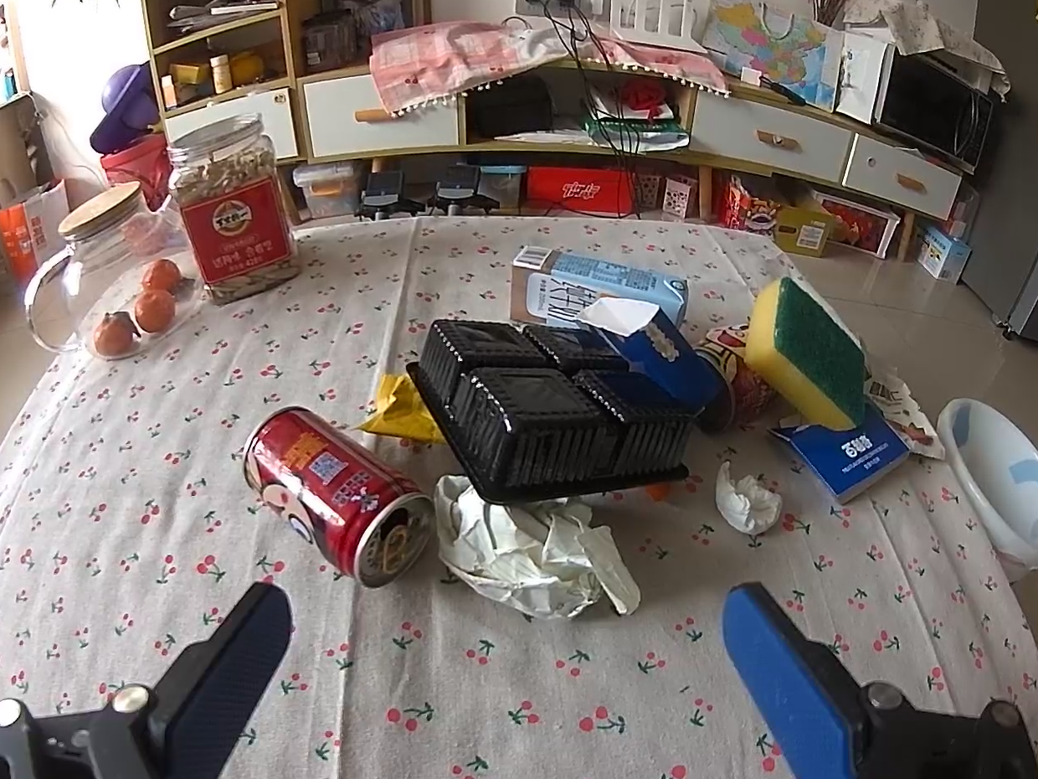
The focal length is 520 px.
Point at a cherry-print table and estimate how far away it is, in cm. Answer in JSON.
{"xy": [527, 755], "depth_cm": 18.1}
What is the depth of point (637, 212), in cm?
126.0
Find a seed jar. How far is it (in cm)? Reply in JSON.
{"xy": [234, 210], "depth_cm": 34.3}
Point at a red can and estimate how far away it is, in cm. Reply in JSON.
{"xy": [335, 495], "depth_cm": 20.2}
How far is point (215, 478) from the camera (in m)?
0.268
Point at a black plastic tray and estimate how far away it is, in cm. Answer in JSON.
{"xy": [552, 411], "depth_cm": 20.3}
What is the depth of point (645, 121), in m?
1.032
